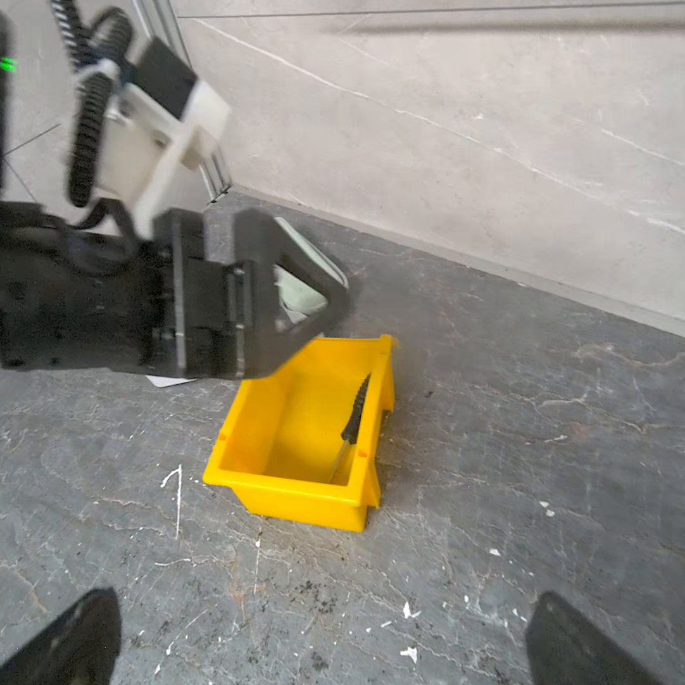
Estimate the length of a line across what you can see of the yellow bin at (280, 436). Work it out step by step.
Physical size ≈ 12.2 cm
Edge pixels: (229, 412), (378, 434)
Apparent size = sqrt((378 - 229)^2 + (434 - 412)^2) = 151 px
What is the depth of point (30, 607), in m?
0.364
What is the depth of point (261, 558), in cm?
34.7
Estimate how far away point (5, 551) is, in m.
0.404
